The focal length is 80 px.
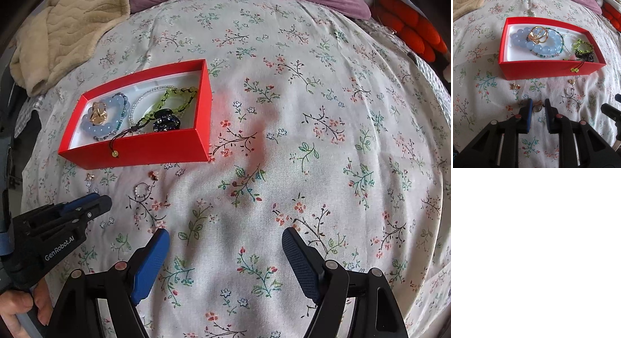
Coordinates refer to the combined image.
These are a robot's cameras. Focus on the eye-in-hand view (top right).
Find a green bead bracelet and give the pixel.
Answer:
[581, 45]

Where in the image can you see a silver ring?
(569,91)

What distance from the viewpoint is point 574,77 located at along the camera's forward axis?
15.0cm

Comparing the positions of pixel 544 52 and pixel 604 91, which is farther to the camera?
pixel 604 91

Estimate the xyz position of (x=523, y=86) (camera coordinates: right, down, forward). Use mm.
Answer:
(-21, 3, 127)

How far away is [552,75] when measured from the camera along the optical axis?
0.132 metres

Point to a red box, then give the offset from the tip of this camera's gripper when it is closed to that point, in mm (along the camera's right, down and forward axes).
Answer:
[541, 70], offset (4, -49, -27)

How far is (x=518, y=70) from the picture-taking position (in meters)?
0.094

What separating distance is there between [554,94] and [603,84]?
14.5 cm

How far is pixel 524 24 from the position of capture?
0.356 feet

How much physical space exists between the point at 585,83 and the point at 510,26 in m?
0.183

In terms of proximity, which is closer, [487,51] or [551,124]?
[551,124]

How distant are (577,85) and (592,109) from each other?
67 mm

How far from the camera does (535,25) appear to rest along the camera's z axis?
0.112 metres

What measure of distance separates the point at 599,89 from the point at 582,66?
103 millimetres

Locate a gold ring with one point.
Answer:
(536, 109)

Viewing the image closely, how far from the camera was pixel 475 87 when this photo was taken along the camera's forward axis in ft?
0.347

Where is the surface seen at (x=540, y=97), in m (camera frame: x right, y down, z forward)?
(0.005, 0.022, 0.128)

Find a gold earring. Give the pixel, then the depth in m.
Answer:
[515,86], 0.124 m

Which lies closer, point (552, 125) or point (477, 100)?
point (552, 125)

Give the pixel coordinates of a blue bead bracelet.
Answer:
(536, 45)

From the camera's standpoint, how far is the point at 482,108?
10.2 cm

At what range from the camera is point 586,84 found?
0.491 ft
